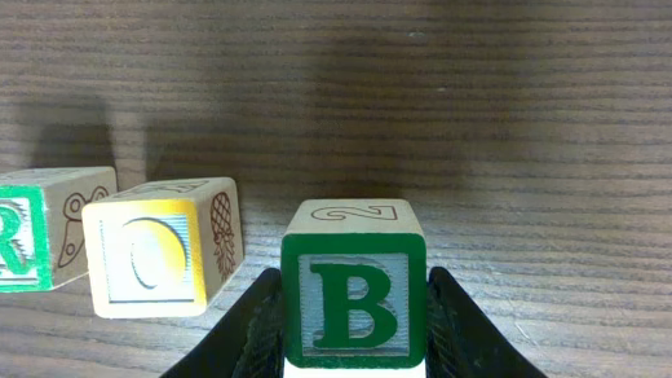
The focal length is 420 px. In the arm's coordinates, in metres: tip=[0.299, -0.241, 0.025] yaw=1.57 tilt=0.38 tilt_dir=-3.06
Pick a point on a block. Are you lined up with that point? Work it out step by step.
Block: pixel (353, 253)
Going straight down, the gripper lands at: (343, 294)
Error right in the image ≈ 0.003 m
Error up in the image ≈ 0.014 m
Image right, in the arm's axes = (cos(yaw), sin(yaw)) = (cos(1.57), sin(1.57)) = (0.001, 1.000)
Image up, in the arm's axes = (-sin(yaw), cos(yaw)) = (-1.000, 0.001)
Move = error right × image right + error up × image up = 0.003 × (0.001, 1.000) + 0.014 × (-1.000, 0.001) = (-0.014, 0.003) m
Target = tip + move = (0.299, -0.241) + (-0.014, 0.003) = (0.285, -0.238) m
Distance to move = √((-0.014)² + 0.003²) = 0.014 m
Lined up (within 0.02 m)? 0.014 < 0.02, so yes
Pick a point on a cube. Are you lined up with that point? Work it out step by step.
Cube: pixel (164, 240)
Going straight down, the gripper lands at: (343, 294)
Error right in the image ≈ -0.043 m
Error up in the image ≈ 0.010 m
Image right, in the arm's axes = (cos(yaw), sin(yaw)) = (cos(1.57), sin(1.57)) = (0.001, 1.000)
Image up, in the arm's axes = (-sin(yaw), cos(yaw)) = (-1.000, 0.001)
Move = error right × image right + error up × image up = -0.043 × (0.001, 1.000) + 0.010 × (-1.000, 0.001) = (-0.010, -0.043) m
Target = tip + move = (0.299, -0.241) + (-0.010, -0.043) = (0.289, -0.284) m
Distance to move = √((-0.010)² + (-0.043)²) = 0.044 m
Lined up (within 0.02 m)? 0.044 ≥ 0.02, so no
